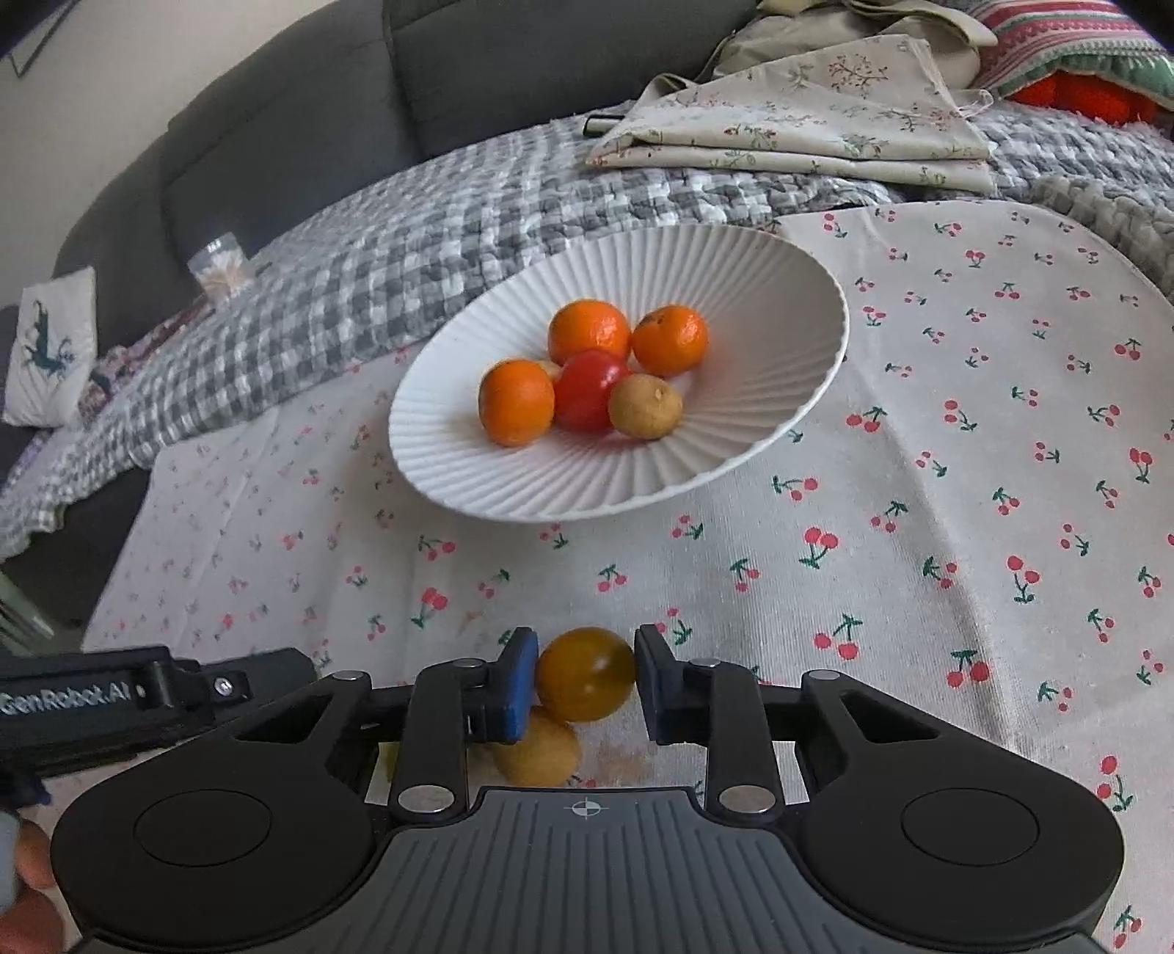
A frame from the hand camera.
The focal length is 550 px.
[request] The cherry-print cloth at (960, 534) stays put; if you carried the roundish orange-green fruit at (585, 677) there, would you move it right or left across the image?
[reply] right
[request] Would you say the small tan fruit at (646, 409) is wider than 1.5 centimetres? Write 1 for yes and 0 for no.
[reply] 1
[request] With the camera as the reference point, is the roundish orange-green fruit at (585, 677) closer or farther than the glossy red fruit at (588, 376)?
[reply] closer
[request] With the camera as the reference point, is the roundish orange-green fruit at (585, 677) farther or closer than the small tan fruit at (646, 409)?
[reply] closer
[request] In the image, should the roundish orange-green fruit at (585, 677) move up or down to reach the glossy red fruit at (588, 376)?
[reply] up
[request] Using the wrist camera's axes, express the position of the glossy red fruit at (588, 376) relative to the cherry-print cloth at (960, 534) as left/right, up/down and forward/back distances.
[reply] left 13.0 centimetres; up 6.5 centimetres; forward 6.6 centimetres
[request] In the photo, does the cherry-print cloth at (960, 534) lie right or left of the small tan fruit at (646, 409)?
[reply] right
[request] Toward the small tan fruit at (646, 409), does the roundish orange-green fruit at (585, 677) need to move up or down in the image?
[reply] up
